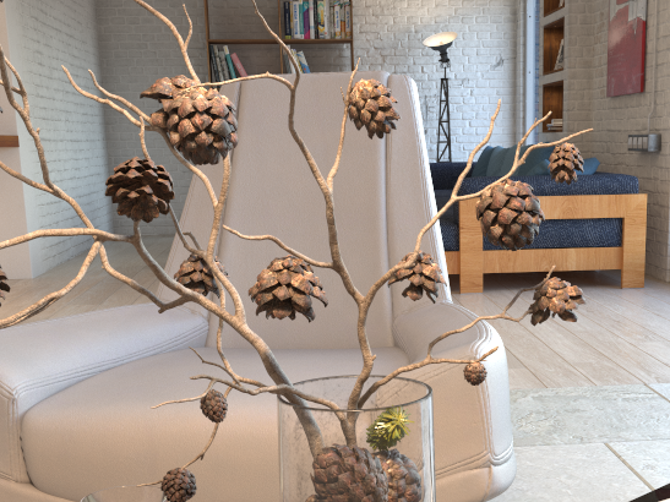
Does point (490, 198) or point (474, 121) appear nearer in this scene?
point (490, 198)

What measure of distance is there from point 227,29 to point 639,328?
6.62 metres

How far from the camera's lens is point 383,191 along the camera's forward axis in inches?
92.9

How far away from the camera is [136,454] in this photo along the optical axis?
1743 mm

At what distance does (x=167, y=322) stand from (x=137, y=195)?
167 centimetres

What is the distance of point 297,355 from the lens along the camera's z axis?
215cm

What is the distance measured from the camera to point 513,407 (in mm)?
3390

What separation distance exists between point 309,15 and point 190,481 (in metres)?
9.71

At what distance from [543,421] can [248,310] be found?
1.22 meters

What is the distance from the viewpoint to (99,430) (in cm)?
176

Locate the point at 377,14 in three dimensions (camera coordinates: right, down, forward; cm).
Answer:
(42, -221, 1049)

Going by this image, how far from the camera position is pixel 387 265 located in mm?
2315

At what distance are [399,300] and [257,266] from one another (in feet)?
1.10

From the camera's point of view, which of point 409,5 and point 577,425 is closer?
point 577,425

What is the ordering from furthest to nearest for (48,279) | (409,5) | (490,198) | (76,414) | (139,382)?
(409,5) → (48,279) → (139,382) → (76,414) → (490,198)

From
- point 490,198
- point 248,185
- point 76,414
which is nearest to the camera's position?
point 490,198

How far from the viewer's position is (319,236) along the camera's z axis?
7.81ft

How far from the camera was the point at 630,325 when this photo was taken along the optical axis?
484 centimetres

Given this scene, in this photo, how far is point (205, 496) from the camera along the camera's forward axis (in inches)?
68.0

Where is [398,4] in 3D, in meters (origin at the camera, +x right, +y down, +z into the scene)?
(0.62, -2.30, 10.48)

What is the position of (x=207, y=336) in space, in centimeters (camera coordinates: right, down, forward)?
(-28, 19, 239)

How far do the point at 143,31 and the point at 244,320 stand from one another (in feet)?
32.8
